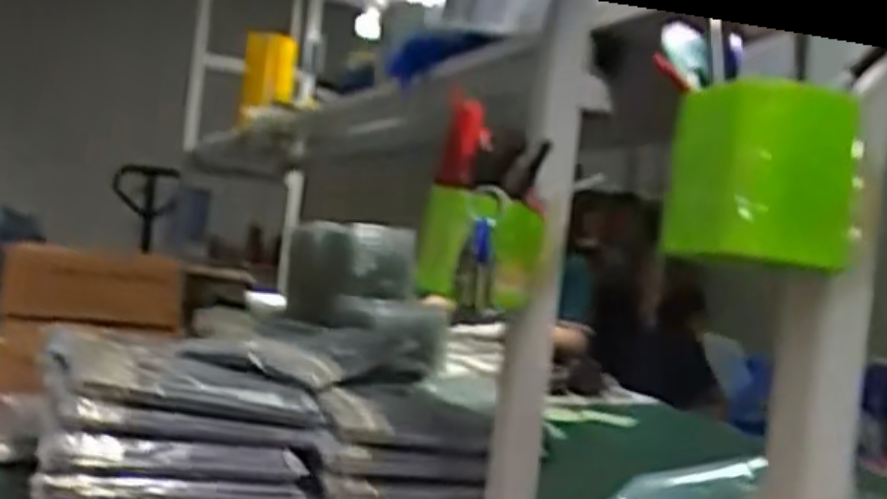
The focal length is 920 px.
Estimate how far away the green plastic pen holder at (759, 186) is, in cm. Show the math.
Opposite edges: (669, 171), (858, 172)
True span ≈ 9.2 cm
Apparent span = √((858 − 669)² + (172 − 171)²) = 189 px
Distance = focal length × true span / apparent span = 920 × 9.2 / 189 = 44.8 cm
